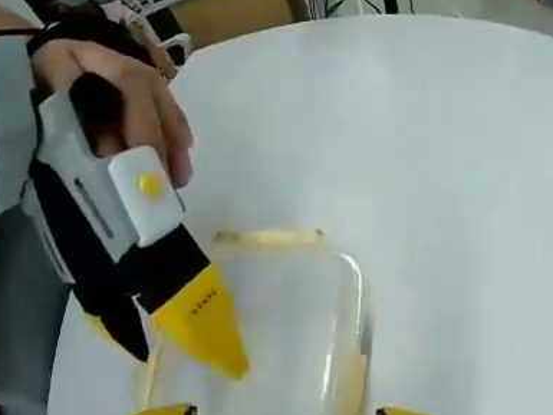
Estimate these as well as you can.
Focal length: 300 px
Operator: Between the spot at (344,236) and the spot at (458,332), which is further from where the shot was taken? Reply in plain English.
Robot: The spot at (344,236), it's more distant.
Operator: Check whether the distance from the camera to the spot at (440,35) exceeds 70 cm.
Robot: No
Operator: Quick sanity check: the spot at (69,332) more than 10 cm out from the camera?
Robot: Yes
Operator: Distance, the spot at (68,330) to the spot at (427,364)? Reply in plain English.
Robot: 36.4 cm or so.
